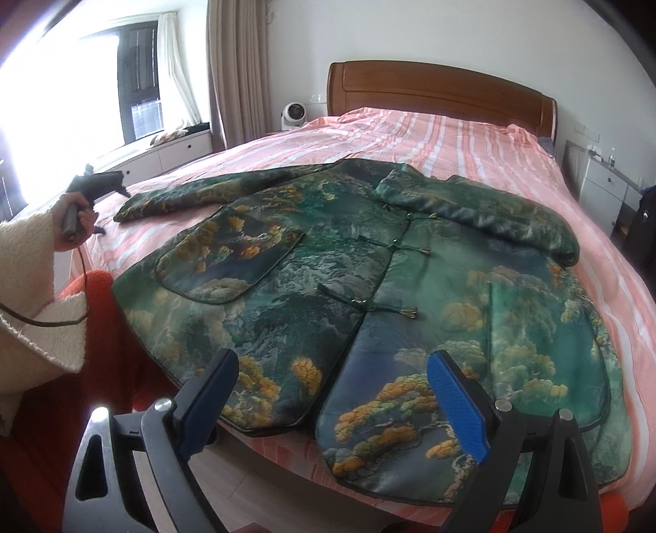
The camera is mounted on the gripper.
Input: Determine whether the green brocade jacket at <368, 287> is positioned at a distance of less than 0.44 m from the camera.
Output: Yes.
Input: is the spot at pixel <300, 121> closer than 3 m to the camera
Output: Yes.
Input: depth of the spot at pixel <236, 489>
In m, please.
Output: About 0.476 m.
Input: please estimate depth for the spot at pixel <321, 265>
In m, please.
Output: About 0.240 m.
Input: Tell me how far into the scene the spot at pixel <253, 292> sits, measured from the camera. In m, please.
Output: About 0.215 m.
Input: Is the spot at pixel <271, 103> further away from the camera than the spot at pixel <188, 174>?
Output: Yes.
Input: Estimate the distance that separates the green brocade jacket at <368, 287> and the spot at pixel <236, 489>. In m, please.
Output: About 0.682 m.
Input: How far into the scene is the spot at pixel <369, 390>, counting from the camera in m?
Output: About 0.147 m.
